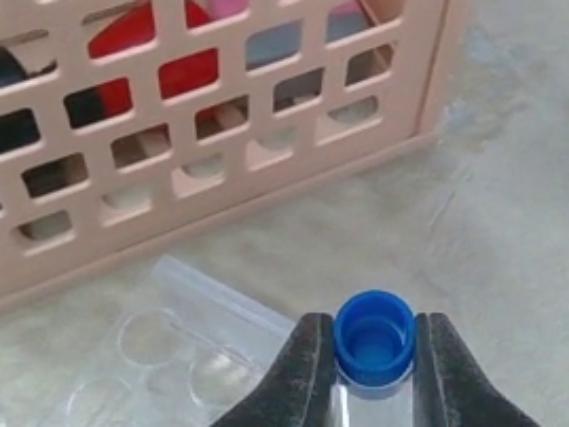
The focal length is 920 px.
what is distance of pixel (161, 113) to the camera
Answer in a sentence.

The camera is 21.4 cm from pixel (161, 113).

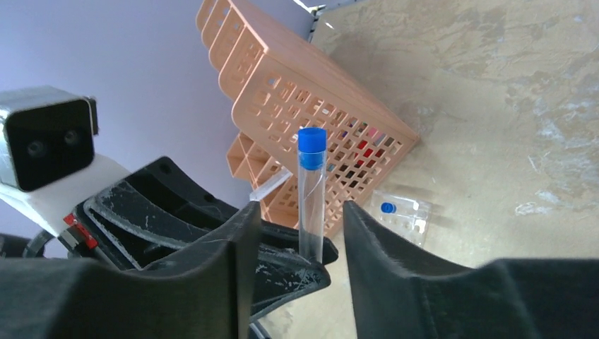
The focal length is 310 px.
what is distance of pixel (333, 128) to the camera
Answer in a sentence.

The camera is 37.6 cm from pixel (333, 128).

